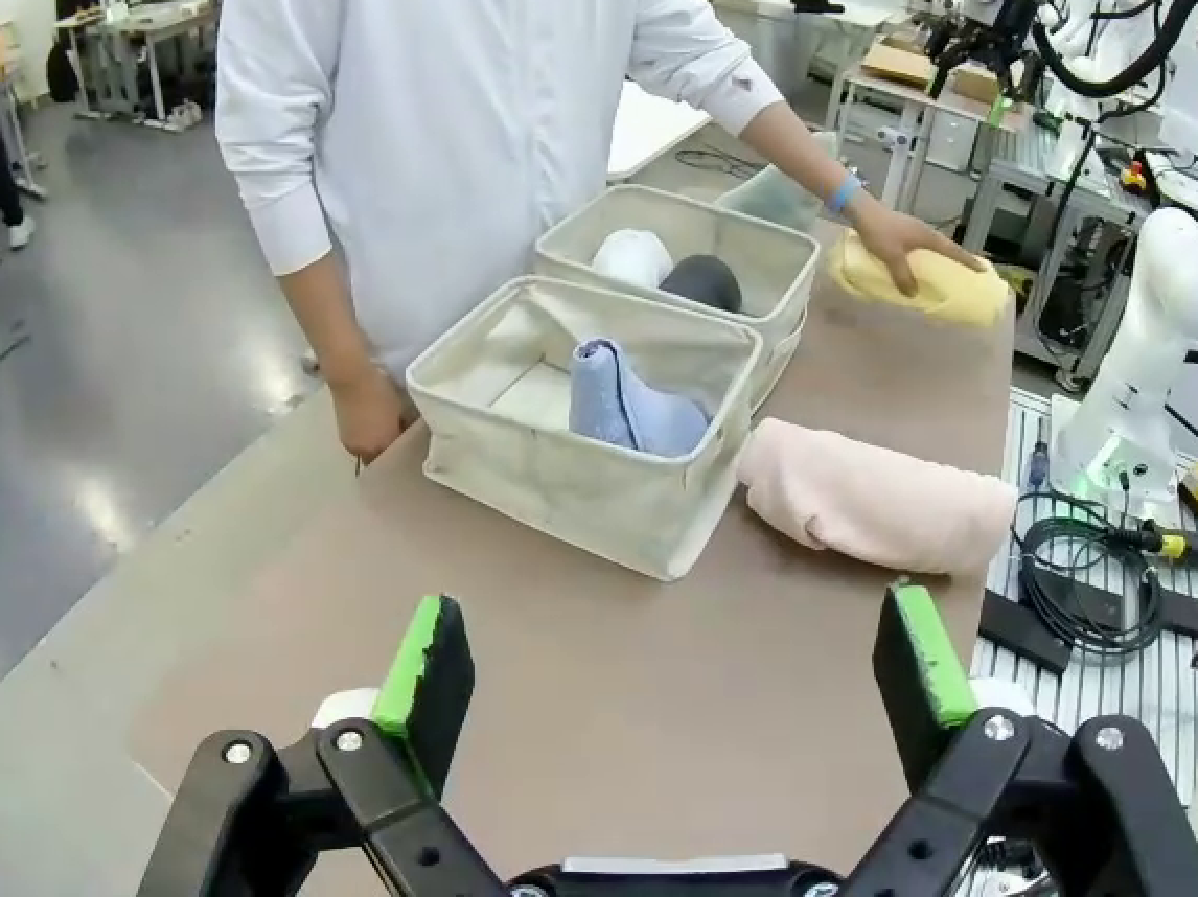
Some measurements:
the pink roll grip opening - 10.1 cm
depth to the pink roll - 63.9 cm
